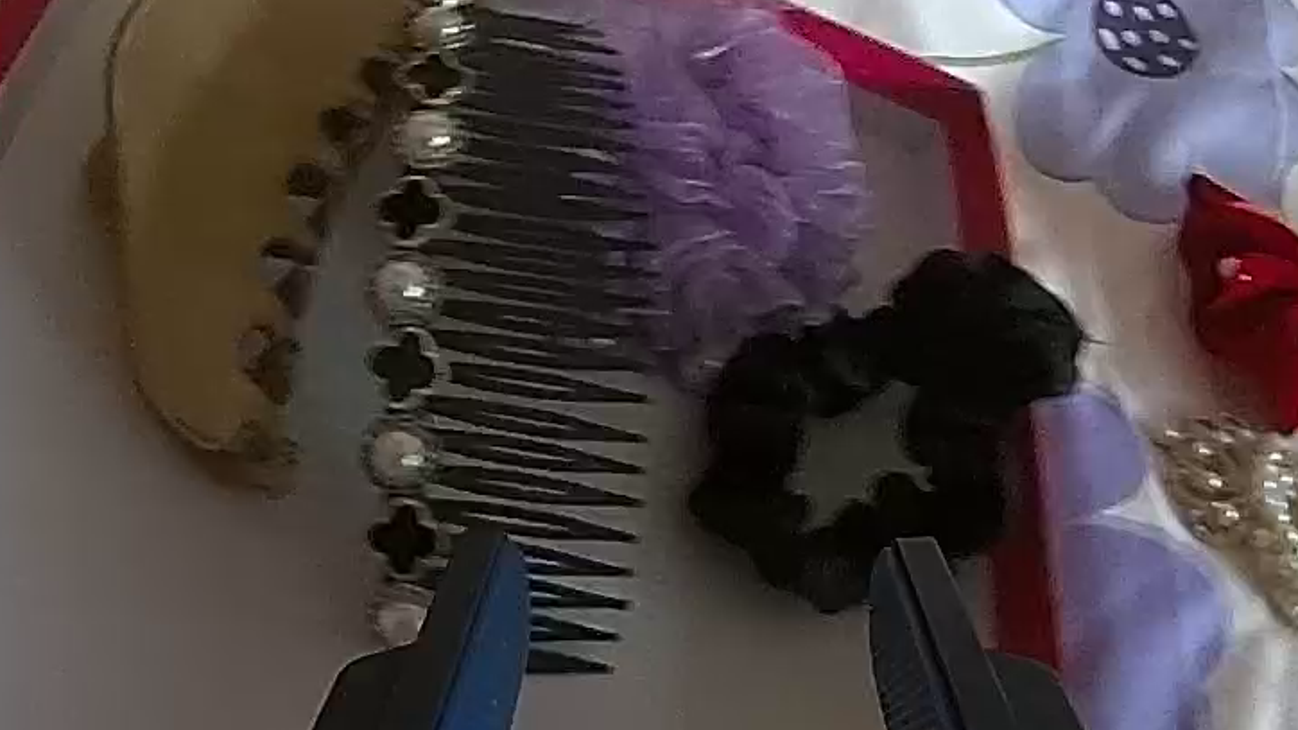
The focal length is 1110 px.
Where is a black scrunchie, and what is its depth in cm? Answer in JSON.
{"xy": [972, 329], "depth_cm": 19.8}
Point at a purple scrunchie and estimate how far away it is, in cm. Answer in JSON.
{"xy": [743, 144], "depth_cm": 21.5}
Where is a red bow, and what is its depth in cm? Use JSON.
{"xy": [1270, 312], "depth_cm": 29.7}
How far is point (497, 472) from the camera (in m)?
0.162
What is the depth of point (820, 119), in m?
0.225
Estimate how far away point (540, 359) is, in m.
0.170
